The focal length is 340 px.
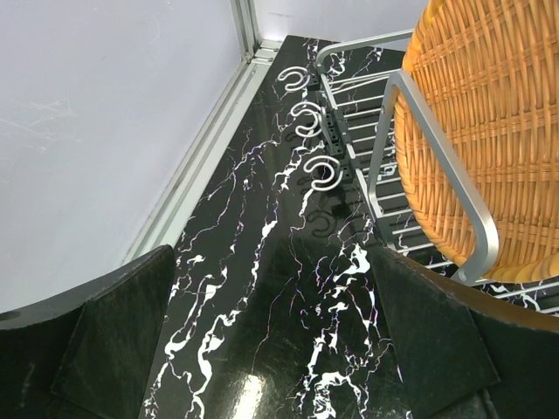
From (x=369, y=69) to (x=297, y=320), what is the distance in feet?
1.452

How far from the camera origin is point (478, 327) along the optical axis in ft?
0.243

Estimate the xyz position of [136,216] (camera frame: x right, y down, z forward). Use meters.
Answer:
(-0.215, 0.005, 0.506)

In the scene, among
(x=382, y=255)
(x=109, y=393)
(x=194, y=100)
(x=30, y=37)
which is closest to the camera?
(x=109, y=393)

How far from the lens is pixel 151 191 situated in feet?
1.722

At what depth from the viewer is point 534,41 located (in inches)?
6.19

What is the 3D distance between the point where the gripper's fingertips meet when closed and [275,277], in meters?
0.281

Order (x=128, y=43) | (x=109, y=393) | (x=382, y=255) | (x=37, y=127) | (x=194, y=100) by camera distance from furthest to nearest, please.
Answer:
(x=194, y=100) > (x=128, y=43) > (x=37, y=127) > (x=382, y=255) > (x=109, y=393)

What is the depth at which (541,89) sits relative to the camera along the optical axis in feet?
0.515

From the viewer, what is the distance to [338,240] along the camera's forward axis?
1.442ft

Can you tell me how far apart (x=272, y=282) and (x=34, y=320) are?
1.186 feet

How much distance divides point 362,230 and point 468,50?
0.892 feet

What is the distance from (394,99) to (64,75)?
32.1 cm

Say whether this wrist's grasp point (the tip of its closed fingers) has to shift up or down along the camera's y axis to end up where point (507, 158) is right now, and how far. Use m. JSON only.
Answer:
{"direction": "up", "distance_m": 0.048}

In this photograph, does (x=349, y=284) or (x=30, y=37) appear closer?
(x=30, y=37)

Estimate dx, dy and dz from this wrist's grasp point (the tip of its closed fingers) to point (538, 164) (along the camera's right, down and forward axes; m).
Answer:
(0.125, -0.042, 0.012)

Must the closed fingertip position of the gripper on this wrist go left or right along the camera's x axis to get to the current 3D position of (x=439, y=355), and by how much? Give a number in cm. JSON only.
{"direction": "right", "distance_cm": 4.5}

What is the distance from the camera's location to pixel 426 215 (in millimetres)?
249

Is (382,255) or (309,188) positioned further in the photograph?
(309,188)

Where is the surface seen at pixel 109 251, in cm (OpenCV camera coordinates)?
(-23.8, 5.5, 47.1)

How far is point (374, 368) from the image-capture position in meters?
0.364

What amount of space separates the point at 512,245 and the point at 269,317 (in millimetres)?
282

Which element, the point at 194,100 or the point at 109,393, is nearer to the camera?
the point at 109,393

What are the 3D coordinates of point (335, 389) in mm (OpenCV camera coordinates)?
(58, 187, 358)

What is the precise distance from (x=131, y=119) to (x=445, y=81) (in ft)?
1.245

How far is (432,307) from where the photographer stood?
0.312 ft

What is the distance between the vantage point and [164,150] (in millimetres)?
529
